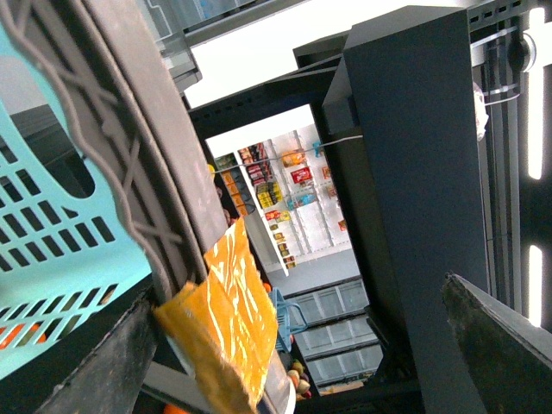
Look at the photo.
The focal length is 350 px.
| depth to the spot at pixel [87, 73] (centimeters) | 7 |
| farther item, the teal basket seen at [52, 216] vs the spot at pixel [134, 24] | teal basket seen at [52, 216] |
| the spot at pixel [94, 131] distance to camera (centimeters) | 7 |
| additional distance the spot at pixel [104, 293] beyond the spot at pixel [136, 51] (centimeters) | 20 |
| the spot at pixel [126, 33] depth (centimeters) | 7 |
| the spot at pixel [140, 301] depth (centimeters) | 8 |
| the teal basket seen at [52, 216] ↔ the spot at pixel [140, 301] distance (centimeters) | 24 |
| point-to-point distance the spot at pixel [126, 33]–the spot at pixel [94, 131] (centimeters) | 2 |
